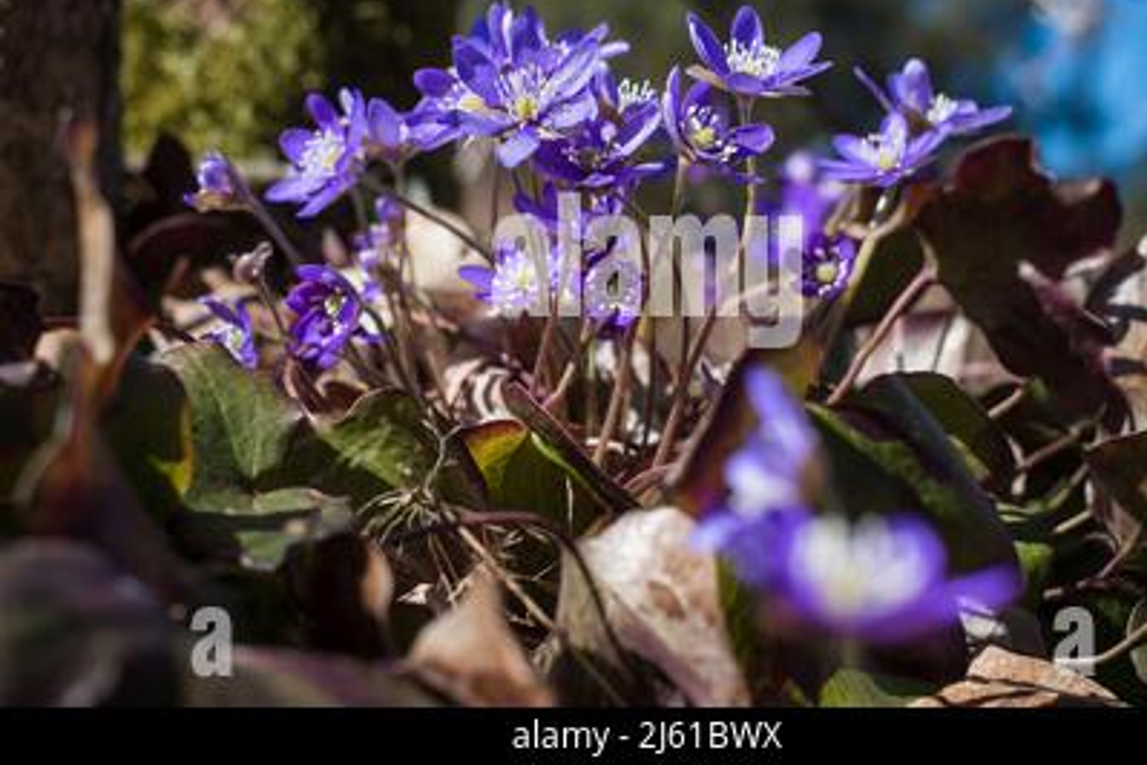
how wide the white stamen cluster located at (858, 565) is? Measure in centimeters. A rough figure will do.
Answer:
1 cm.
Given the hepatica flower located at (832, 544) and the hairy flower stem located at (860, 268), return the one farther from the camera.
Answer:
The hairy flower stem.
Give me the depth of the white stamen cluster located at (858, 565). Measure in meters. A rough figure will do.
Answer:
0.23 m.
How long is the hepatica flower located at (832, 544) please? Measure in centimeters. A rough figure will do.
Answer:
3 cm.
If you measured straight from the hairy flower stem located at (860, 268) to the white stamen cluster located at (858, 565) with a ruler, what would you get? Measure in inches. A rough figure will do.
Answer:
4 in.
